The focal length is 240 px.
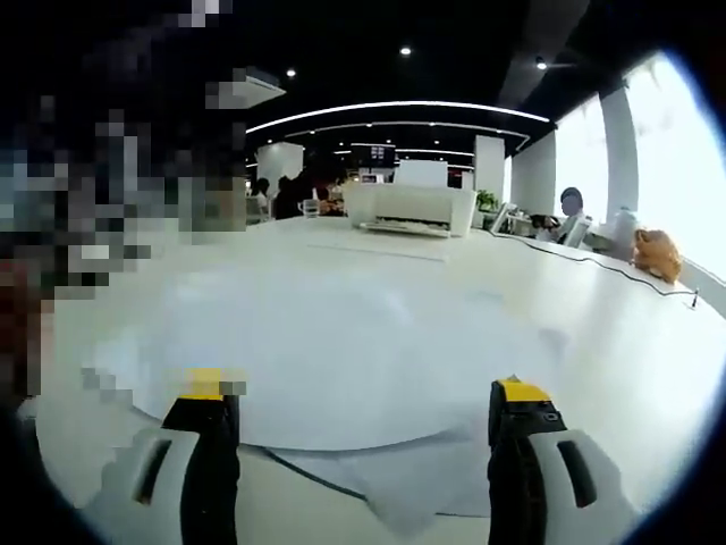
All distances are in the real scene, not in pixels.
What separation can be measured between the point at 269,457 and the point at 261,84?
347.9 centimetres

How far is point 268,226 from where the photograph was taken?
833 millimetres

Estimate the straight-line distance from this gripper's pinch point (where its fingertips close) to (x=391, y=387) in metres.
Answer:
0.017

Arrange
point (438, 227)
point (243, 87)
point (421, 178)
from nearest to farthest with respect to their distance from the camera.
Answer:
1. point (438, 227)
2. point (421, 178)
3. point (243, 87)

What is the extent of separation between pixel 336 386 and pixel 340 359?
2.8 centimetres

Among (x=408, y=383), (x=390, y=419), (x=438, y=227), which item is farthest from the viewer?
(x=438, y=227)

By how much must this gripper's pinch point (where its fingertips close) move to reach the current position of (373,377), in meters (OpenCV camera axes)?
(-0.005, 0.010, 0.017)

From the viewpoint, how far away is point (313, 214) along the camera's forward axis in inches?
42.30

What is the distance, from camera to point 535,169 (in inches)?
147.94

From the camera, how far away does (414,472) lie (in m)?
0.079

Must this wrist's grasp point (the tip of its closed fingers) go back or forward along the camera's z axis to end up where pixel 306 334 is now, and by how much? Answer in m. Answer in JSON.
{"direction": "forward", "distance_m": 0.063}

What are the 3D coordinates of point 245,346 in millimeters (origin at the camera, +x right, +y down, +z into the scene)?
(-93, 56, 166)

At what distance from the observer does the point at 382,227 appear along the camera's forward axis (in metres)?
0.671

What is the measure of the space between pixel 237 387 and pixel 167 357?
7.9 centimetres

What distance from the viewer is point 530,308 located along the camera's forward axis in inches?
9.29

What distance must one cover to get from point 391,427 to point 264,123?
18.378ft

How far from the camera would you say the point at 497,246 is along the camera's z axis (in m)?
0.581

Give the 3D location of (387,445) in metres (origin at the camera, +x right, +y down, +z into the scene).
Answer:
(0.012, 0.083, 0.095)

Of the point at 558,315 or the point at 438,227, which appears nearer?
the point at 558,315

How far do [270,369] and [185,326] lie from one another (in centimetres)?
11.6

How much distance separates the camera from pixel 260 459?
3.21 inches

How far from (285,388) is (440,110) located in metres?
5.139

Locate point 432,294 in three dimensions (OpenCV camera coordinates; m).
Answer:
(0.082, 0.022, 0.276)

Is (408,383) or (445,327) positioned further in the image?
(445,327)

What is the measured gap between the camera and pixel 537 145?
354.4 cm

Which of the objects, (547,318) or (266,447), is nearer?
(266,447)

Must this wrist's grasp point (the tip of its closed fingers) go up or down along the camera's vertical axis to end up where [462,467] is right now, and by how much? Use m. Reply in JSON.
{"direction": "down", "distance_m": 0.034}
